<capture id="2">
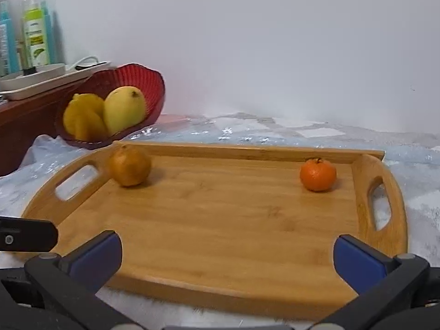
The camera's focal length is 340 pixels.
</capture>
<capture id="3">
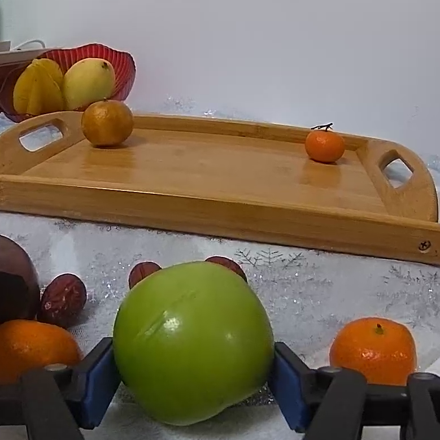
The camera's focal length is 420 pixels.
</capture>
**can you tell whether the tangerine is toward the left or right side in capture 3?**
Right

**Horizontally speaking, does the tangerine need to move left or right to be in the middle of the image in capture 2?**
Left

